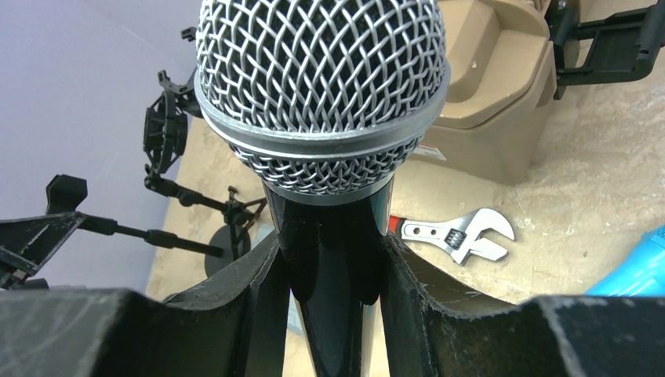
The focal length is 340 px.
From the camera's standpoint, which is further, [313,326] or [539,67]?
[539,67]

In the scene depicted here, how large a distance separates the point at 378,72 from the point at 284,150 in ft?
0.07

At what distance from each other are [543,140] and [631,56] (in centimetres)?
15.4

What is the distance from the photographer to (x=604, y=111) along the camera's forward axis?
0.34 m

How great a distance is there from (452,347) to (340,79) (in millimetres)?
49

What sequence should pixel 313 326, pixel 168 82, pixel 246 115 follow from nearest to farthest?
1. pixel 246 115
2. pixel 313 326
3. pixel 168 82

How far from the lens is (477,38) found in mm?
200

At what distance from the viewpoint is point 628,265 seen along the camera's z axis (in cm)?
26.5

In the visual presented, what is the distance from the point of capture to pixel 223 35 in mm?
61

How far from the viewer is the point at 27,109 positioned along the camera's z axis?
0.66 m

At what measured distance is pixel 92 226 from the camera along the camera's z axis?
0.43 metres

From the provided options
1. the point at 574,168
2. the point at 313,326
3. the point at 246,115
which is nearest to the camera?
the point at 246,115

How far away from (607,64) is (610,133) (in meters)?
0.14

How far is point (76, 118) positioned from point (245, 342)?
87.3 centimetres

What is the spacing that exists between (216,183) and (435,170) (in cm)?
47.1

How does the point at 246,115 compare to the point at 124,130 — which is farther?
the point at 124,130

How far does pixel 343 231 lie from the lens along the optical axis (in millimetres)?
93

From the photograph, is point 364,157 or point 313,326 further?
point 313,326

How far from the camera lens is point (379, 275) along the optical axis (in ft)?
0.38

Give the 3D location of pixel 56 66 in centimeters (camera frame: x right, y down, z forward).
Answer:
(-59.4, -26.6, 70.6)

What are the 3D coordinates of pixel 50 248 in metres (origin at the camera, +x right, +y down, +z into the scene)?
(-0.329, 0.063, 0.384)

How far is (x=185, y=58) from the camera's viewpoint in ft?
3.02

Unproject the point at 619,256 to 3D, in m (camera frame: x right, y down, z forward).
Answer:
(0.245, 0.055, 0.295)
